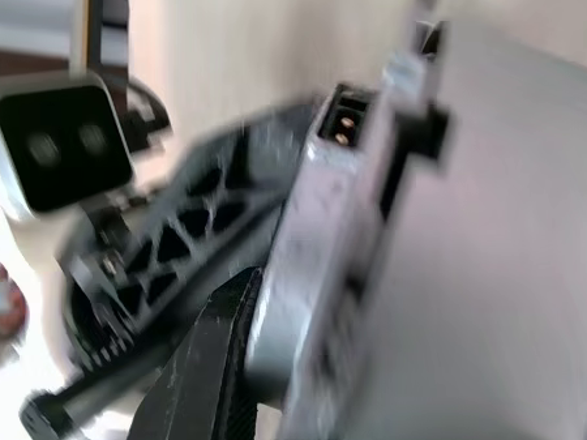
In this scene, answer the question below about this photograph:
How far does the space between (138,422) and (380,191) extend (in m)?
0.042

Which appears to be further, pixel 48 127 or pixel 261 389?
pixel 48 127

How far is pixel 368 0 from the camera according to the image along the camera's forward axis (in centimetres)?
19.0

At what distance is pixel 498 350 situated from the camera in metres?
0.057

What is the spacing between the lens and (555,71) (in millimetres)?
70

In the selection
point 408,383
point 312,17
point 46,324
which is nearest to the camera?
point 408,383

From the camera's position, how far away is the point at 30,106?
159 millimetres

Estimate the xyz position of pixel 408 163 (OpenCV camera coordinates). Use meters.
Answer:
(0.014, -0.007, 0.063)

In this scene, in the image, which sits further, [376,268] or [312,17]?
[312,17]

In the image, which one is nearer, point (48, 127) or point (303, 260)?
point (303, 260)

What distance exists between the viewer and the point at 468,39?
0.071 meters

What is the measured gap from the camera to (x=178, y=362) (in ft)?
0.234

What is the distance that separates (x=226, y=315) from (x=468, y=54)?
5.0cm

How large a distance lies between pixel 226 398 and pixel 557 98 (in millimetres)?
58

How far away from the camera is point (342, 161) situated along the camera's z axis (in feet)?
0.218

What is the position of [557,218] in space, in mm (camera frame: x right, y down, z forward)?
(31, 0, 59)

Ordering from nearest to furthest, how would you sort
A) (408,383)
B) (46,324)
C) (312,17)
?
(408,383), (46,324), (312,17)

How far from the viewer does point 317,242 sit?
0.215 feet

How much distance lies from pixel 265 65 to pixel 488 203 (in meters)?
0.229

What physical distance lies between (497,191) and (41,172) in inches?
5.68

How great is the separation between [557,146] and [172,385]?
5.7 centimetres

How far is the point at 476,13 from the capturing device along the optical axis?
14.1 cm

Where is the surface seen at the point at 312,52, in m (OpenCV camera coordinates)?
(0.009, -0.074, 0.227)
